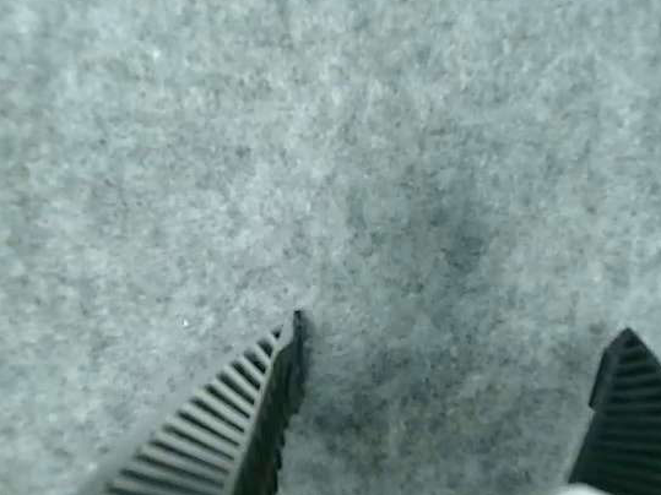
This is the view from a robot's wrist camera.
What's the distance to pixel (74, 164) from the camera position in inches?
=> 4.4 inches
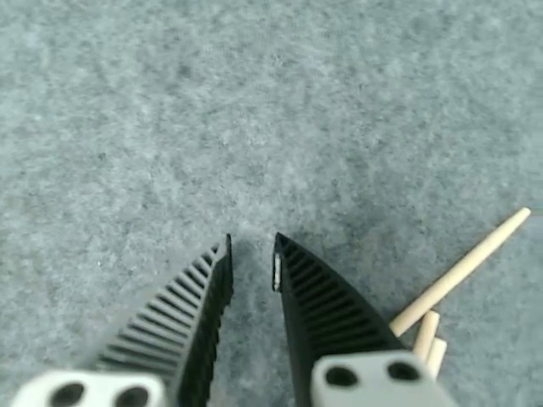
What's the distance to pixel (59, 134) from the camera position in inches?
=> 5.2 inches
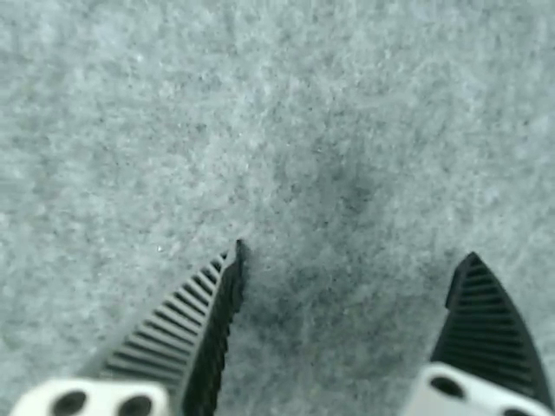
What's the distance to pixel (375, 153) from the camera position in inches?
=> 5.1 inches
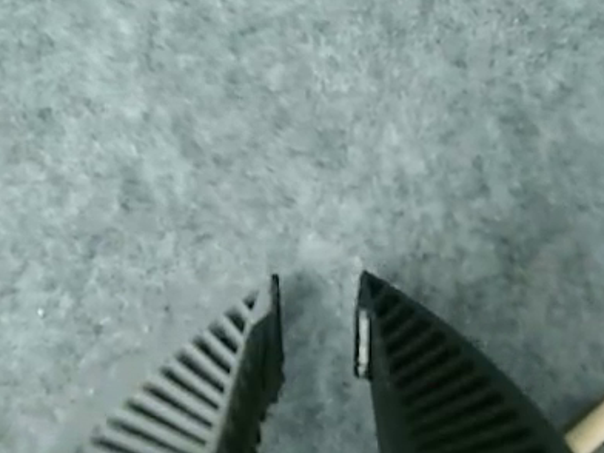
What's the distance to pixel (244, 56) from the camera position in inches?
=> 5.8 inches
